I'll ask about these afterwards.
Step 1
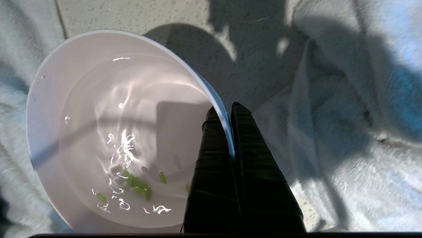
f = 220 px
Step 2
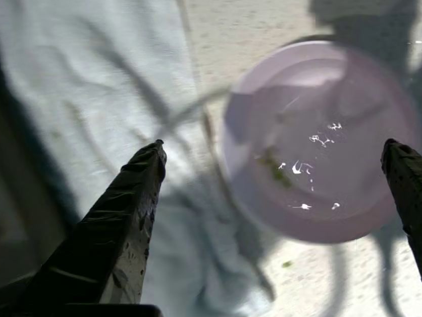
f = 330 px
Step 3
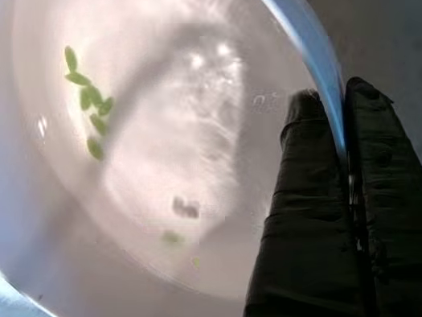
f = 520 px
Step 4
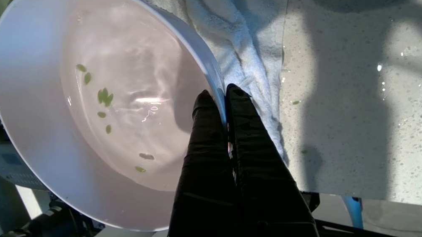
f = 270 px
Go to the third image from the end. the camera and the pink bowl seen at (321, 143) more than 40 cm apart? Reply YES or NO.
NO.
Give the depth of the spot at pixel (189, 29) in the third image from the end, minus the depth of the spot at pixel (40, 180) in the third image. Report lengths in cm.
7.3
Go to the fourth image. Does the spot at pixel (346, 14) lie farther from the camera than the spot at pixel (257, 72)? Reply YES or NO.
NO.
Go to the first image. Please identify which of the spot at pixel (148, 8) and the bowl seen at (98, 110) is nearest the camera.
bowl seen at (98, 110)
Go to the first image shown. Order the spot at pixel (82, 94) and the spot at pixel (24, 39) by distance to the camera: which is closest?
spot at pixel (82, 94)
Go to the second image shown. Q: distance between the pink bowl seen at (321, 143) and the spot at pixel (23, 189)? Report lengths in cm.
27.4
